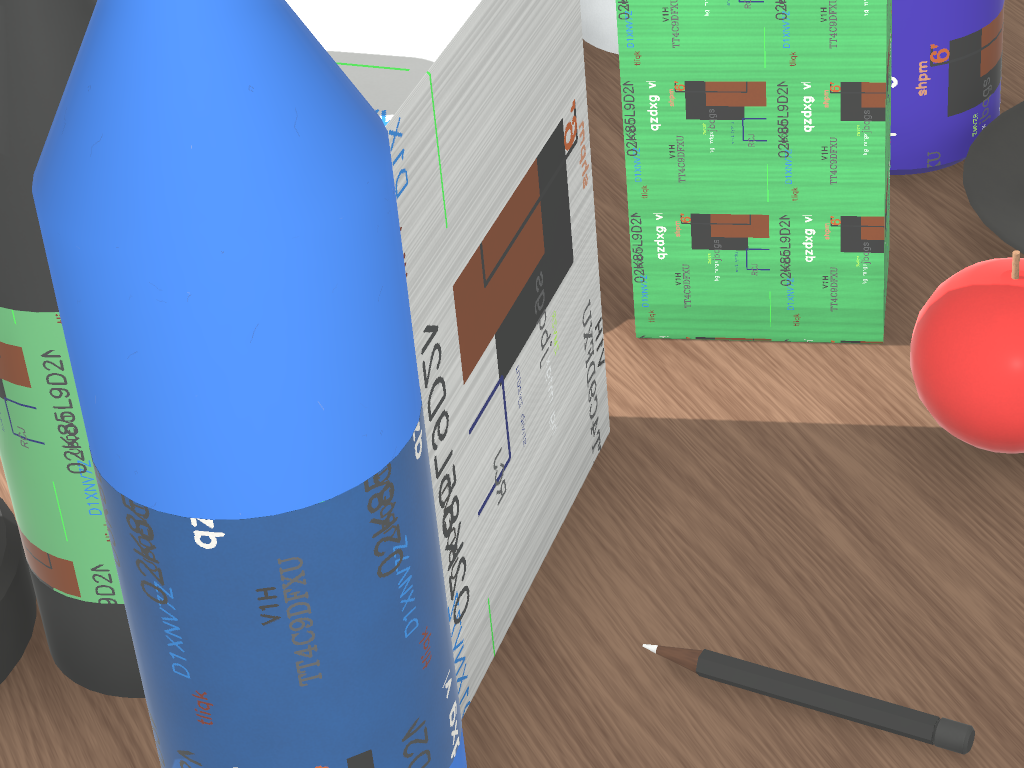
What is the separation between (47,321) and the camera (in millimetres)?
695

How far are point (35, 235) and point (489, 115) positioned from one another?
0.449ft

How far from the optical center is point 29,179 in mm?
671

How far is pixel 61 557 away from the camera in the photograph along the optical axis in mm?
751

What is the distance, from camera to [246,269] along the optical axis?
21.96 inches

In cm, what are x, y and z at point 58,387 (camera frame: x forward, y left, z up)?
(70.9, 13.4, -0.1)

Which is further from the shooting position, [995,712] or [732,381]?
[732,381]

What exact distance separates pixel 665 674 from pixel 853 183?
20.8 cm

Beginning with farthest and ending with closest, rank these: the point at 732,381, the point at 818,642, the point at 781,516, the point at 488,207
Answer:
1. the point at 732,381
2. the point at 781,516
3. the point at 818,642
4. the point at 488,207

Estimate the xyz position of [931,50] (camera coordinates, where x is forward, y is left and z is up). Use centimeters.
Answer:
(97.1, -16.9, 13.5)

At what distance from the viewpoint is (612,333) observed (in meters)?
0.930

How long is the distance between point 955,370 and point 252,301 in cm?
33.1

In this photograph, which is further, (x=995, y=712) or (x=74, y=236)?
(x=995, y=712)

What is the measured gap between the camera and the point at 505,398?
2.486 ft

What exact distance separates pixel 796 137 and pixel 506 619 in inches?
8.26

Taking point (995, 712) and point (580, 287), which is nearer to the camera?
point (995, 712)

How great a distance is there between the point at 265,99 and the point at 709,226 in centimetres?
36.1

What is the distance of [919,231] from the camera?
0.973 metres

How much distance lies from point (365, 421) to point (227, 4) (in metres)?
0.111

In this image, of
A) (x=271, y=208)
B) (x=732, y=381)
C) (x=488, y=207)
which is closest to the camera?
(x=271, y=208)

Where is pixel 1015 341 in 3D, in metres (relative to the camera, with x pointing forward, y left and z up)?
(0.807, -0.169, 0.014)

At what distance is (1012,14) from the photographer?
112.1 centimetres

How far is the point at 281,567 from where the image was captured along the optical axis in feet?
1.993
